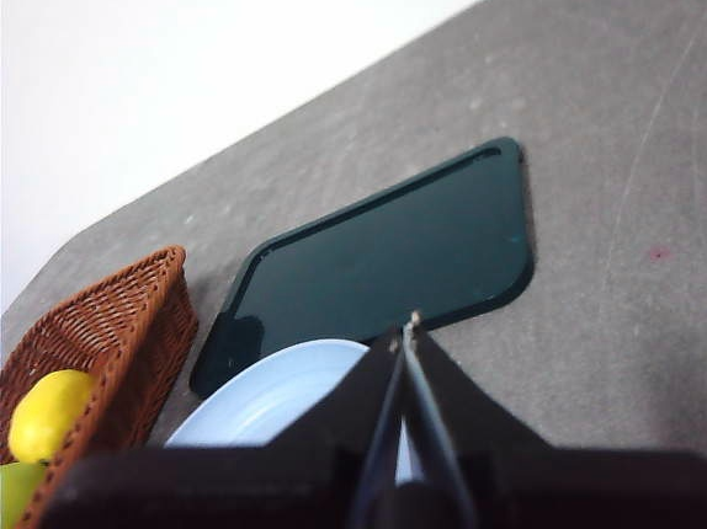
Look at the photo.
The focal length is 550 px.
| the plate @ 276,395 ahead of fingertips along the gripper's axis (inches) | 6.6 |
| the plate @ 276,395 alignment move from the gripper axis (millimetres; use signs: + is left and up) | 76, -137 |
